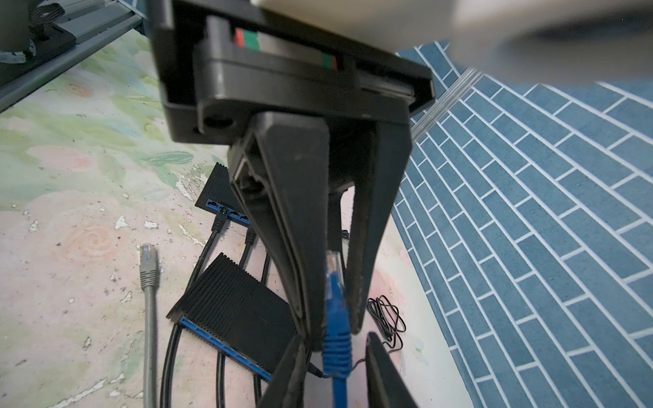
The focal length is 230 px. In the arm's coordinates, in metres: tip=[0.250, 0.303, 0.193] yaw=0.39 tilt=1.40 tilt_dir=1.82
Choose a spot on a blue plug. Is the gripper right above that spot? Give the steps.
Blue plug: pixel (334, 282)
Where the gripper would land: (329, 345)
Gap right in the picture ≈ -0.013 m (measured in the arm's xy plane; from this camera angle, the point appears right of the landing spot)
Gap up in the picture ≈ 0.012 m
Picture right, in the arm's axes = (cos(yaw), sin(yaw)) = (cos(0.39), sin(0.39)) = (0.925, 0.380)
Picture up, in the arm's axes = (-sin(yaw), cos(yaw)) = (-0.380, 0.925)
Move = gap right × picture right + gap up × picture up = -0.013 × (0.925, 0.380) + 0.012 × (-0.380, 0.925) = (-0.017, 0.006) m
Target = tip + move = (0.250, 0.303) + (-0.017, 0.006) = (0.233, 0.309) m
Distance to move = √((-0.017)² + 0.006²) = 0.018 m
Lined up (within 0.02 m)? 0.018 < 0.02, so yes
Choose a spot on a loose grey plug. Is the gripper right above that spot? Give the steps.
Loose grey plug: pixel (148, 261)
Where the gripper would land: (329, 345)
Gap right in the picture ≈ -0.089 m
Gap up in the picture ≈ 0.107 m
Picture right, in the arm's axes = (cos(yaw), sin(yaw)) = (cos(0.39), sin(0.39)) = (0.925, 0.380)
Picture up, in the arm's axes = (-sin(yaw), cos(yaw)) = (-0.380, 0.925)
Move = gap right × picture right + gap up × picture up = -0.089 × (0.925, 0.380) + 0.107 × (-0.380, 0.925) = (-0.123, 0.065) m
Target = tip + move = (0.250, 0.303) + (-0.123, 0.065) = (0.127, 0.368) m
Distance to move = √((-0.123)² + 0.065²) = 0.139 m
Lined up (within 0.02 m)? 0.139 ≥ 0.02, so no
